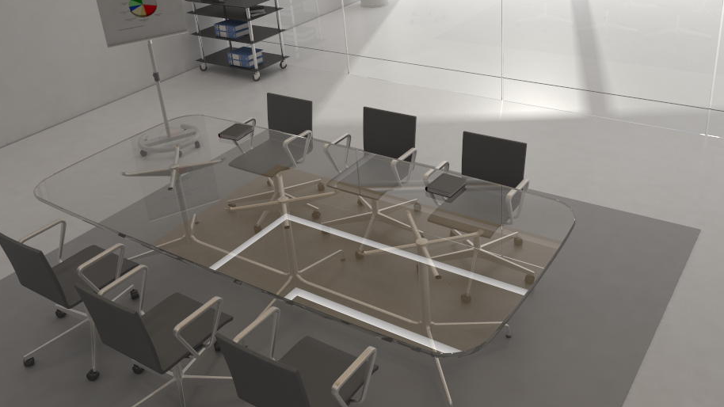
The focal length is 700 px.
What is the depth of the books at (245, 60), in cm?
800.9
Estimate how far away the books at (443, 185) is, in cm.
391.0
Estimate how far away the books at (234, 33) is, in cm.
796.4
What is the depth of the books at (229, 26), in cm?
793.5
